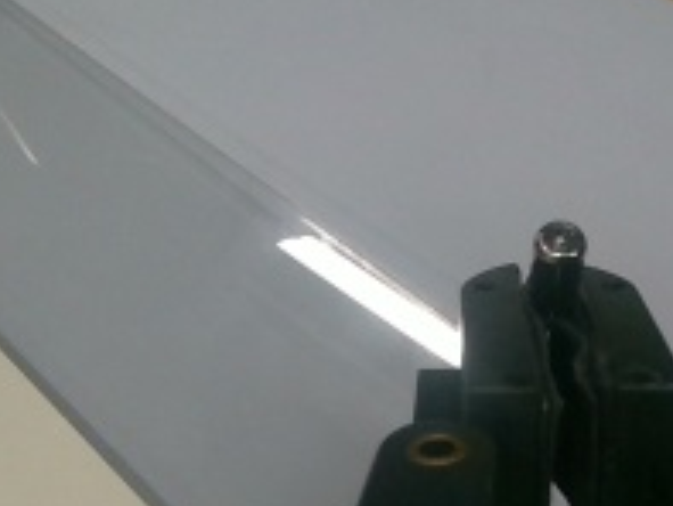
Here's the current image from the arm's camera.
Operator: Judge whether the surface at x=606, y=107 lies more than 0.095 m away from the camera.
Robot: yes
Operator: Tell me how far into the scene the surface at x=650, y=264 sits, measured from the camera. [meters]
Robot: 0.166
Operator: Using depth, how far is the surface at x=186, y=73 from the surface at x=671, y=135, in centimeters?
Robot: 13.5
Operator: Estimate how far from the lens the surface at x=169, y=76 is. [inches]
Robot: 8.7
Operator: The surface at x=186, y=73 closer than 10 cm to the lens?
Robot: no
